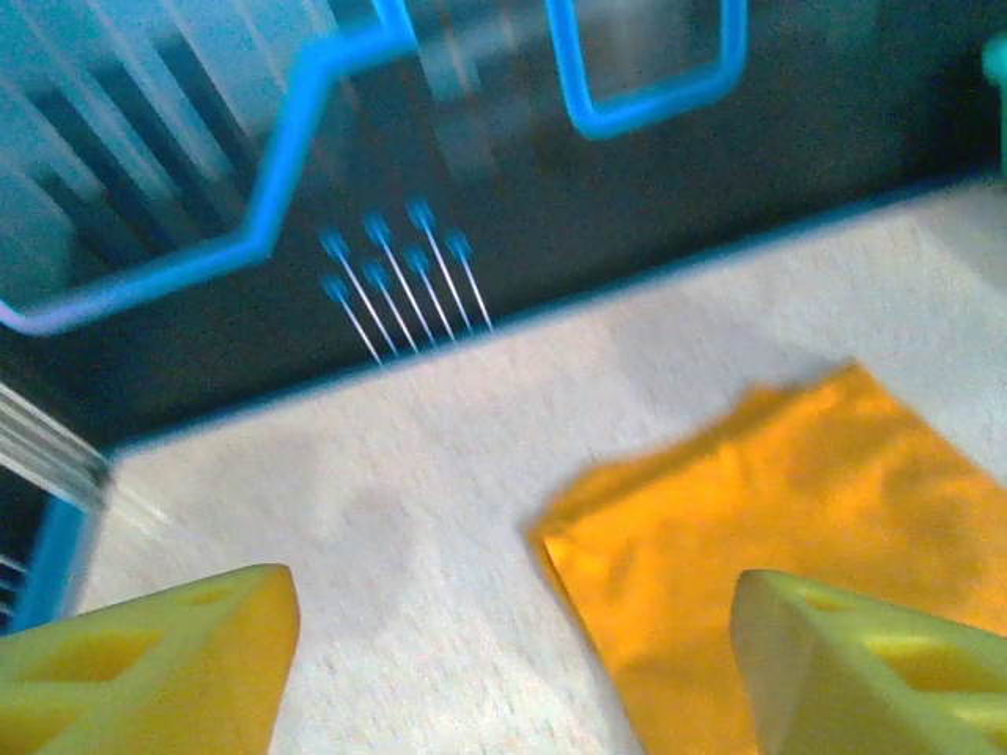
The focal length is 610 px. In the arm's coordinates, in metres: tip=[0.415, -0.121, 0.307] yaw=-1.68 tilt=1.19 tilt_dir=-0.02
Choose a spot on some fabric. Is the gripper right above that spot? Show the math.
Fabric: at (823, 483)
Where the gripper would land: below the image
Offset right in the image ≈ 0.134 m
Offset up in the image ≈ 0.166 m
Image right, in the arm's axes = (cos(yaw), sin(yaw)) = (cos(-1.68), sin(-1.68)) = (-0.109, -0.994)
Image up, in the arm's axes = (-sin(yaw), cos(yaw)) = (0.994, -0.109)
Move = offset right × image right + offset up × image up = 0.134 × (-0.109, -0.994) + 0.166 × (0.994, -0.109) = (0.150, -0.151) m
Target = tip + move = (0.415, -0.121) + (0.150, -0.151) = (0.565, -0.272) m
Distance to move = √(0.150² + (-0.151)²) = 0.213 m
Lined up (within 0.02 m)? 0.213 ≥ 0.02, so no
